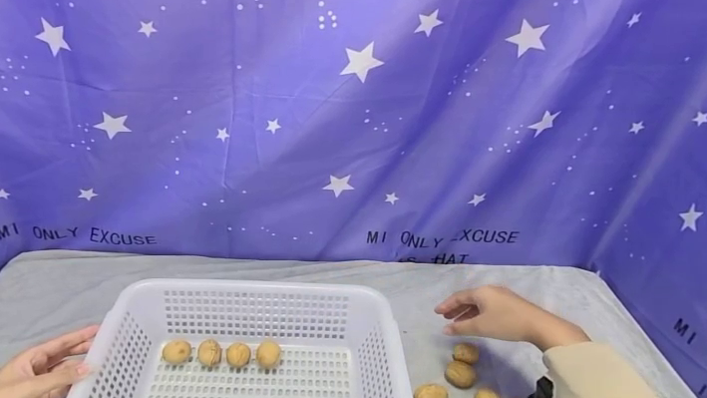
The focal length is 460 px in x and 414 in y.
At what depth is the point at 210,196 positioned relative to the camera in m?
0.68

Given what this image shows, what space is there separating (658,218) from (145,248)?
31.09 inches

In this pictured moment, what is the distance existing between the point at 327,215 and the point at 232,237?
166mm

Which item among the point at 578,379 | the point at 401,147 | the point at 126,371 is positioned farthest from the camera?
the point at 401,147

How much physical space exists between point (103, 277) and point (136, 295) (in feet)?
0.61

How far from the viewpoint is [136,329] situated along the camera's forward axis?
567 millimetres

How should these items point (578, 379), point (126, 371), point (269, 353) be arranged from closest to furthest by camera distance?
point (578, 379), point (126, 371), point (269, 353)

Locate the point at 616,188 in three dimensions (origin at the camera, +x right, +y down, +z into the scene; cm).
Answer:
(40.4, -1.7, 77.8)

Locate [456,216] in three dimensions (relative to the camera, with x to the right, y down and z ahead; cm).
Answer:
(16.2, 3.2, 76.8)

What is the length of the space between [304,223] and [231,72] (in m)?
0.28

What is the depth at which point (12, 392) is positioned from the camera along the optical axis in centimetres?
40.5

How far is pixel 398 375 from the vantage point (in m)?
0.51

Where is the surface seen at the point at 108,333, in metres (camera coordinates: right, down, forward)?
(-0.287, 0.176, 0.511)

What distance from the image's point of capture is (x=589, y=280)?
0.83 meters

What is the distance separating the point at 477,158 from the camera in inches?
27.54

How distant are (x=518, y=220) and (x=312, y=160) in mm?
369

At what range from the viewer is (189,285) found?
60.1cm

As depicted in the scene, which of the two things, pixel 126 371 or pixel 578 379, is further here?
pixel 126 371

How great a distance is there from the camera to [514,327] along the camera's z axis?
1.675ft

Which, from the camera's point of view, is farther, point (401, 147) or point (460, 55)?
point (401, 147)

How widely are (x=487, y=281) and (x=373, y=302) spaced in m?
0.26

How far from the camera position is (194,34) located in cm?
55.4
